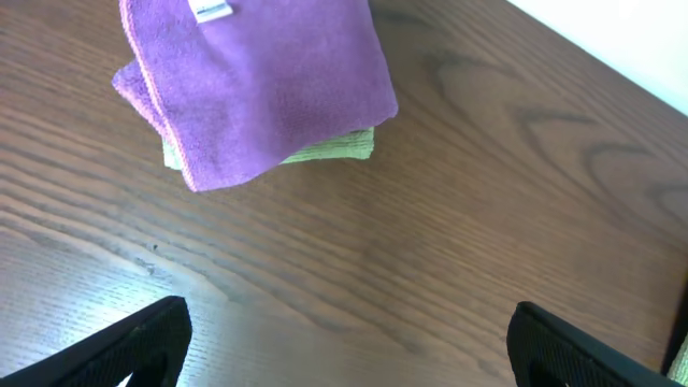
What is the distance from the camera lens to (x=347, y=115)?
0.23m

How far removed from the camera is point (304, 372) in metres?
0.29

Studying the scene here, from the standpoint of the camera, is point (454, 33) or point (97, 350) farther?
point (454, 33)

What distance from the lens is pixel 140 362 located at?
0.07 meters

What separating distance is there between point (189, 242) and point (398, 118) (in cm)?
19.9

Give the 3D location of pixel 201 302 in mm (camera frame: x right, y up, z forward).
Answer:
(-111, -83, 265)

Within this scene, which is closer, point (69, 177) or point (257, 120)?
point (257, 120)

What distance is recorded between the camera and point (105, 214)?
247mm

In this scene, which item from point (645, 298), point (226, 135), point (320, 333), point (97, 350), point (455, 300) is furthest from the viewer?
point (645, 298)

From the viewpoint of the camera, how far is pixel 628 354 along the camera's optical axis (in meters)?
0.39

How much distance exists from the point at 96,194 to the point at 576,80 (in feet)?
1.49

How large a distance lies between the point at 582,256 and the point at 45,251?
476mm

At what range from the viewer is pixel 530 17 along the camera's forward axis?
1.152ft

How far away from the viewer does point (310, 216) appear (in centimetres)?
28.8

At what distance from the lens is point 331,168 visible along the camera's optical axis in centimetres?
29.2

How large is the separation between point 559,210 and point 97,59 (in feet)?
1.41

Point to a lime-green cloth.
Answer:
(333, 145)

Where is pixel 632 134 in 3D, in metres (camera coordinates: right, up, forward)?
(0.321, 0.066, 0.389)
